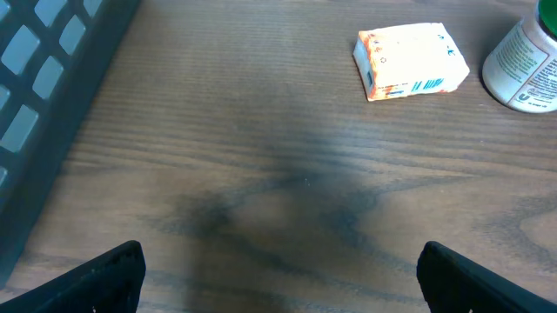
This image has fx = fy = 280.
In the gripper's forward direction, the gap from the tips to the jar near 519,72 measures 14 cm.
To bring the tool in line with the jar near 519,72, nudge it right.
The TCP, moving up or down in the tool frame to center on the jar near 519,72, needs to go 4 cm up.
